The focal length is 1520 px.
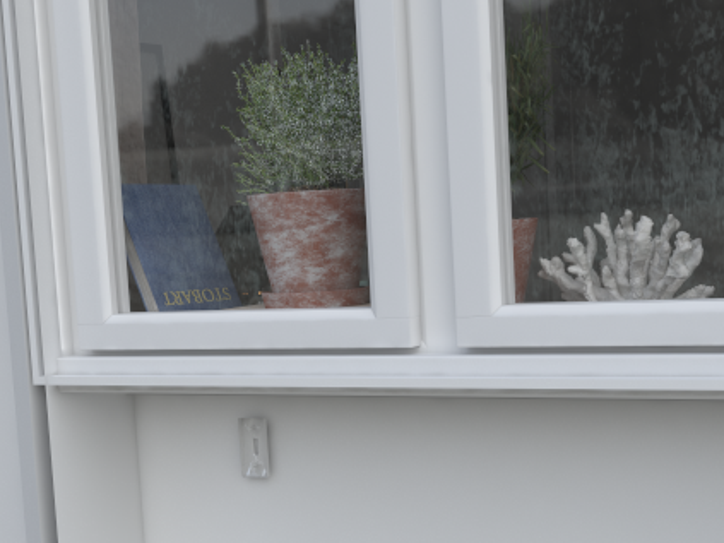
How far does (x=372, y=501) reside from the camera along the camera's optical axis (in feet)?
6.05

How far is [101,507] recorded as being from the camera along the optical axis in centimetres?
195

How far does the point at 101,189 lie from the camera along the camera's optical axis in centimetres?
185

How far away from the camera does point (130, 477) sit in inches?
78.8

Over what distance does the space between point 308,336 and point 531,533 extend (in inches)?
13.6

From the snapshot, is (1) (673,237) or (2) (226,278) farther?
(2) (226,278)

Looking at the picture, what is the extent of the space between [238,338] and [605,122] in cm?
49

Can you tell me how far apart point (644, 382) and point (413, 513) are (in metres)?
0.43

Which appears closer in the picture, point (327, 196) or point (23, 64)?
point (327, 196)

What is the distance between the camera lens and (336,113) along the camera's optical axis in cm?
170

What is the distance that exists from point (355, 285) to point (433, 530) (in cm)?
32

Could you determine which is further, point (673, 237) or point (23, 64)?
point (23, 64)

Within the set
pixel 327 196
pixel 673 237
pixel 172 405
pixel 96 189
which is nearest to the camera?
pixel 673 237

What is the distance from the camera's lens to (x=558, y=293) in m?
1.59

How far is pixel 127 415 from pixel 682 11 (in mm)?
905

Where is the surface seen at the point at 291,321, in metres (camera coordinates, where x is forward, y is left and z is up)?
(1.72, 0.08, -0.06)

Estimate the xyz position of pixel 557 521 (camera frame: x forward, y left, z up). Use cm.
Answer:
(173, -22, -29)

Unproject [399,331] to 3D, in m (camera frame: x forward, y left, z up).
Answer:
(1.66, -0.04, -0.07)

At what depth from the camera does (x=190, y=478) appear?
6.49ft

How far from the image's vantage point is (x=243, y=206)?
5.81 ft

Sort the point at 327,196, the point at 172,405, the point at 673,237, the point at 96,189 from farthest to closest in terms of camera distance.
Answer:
the point at 172,405 → the point at 96,189 → the point at 327,196 → the point at 673,237

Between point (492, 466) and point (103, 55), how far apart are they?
680 millimetres

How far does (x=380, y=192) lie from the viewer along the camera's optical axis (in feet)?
5.44
